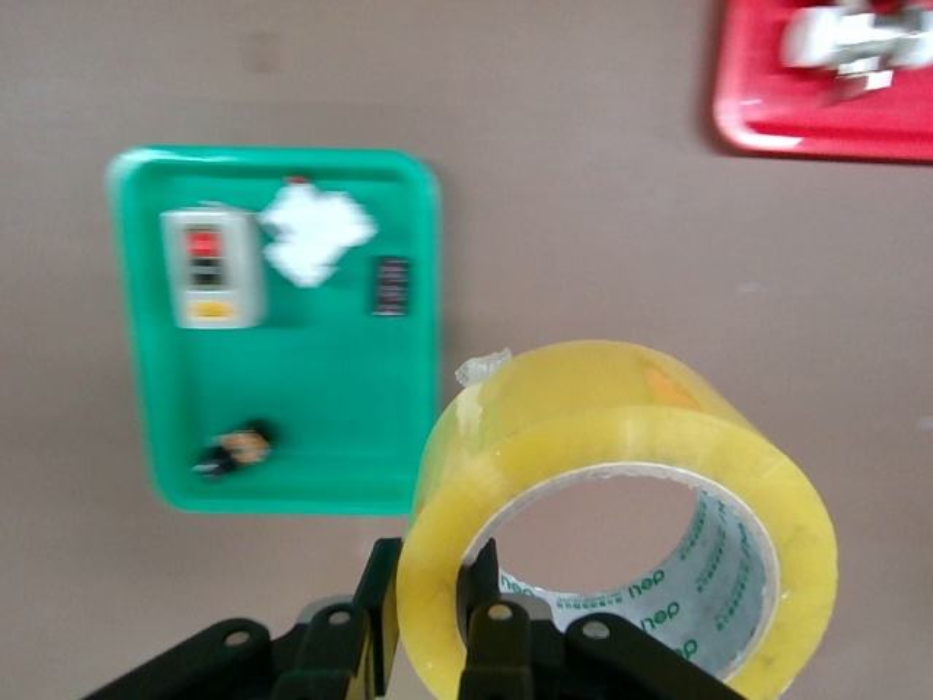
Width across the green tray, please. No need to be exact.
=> I'd say 0.27 metres.
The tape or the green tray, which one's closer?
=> The tape is closest.
